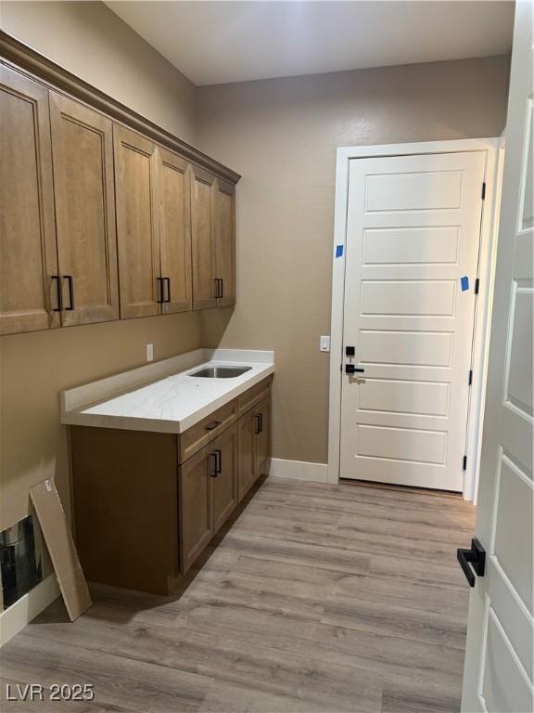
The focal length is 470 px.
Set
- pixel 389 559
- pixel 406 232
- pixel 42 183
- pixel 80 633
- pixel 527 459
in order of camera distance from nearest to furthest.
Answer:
pixel 527 459 → pixel 42 183 → pixel 80 633 → pixel 389 559 → pixel 406 232

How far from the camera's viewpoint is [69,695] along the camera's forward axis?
71.4 inches

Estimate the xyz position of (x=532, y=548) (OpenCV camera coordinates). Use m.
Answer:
(0.49, 0.35, 0.87)

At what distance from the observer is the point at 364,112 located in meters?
3.35

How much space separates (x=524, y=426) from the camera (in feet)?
3.04

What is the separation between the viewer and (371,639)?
6.93ft

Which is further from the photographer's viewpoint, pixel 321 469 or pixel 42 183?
pixel 321 469

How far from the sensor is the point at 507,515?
1.00 metres

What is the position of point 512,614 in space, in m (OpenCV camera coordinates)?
(0.49, 0.52, 0.95)

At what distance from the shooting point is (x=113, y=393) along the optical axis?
8.87 ft

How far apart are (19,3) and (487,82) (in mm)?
2745

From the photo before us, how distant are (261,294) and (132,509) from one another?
78.0 inches

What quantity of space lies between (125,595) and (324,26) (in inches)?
131

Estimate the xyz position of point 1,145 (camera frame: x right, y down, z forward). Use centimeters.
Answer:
(-90, -72, 161)

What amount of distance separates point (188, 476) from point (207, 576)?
635 mm

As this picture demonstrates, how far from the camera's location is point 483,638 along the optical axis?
1132 mm

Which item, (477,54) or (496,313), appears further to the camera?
(477,54)

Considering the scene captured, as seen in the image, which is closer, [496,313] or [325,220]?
[496,313]

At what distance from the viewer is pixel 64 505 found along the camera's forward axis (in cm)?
240

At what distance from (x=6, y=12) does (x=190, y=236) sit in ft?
4.49

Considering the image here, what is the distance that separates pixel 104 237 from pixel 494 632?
2.04 meters

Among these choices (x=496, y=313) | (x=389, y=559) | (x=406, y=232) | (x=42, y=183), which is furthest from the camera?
(x=406, y=232)

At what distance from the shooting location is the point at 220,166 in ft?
10.9
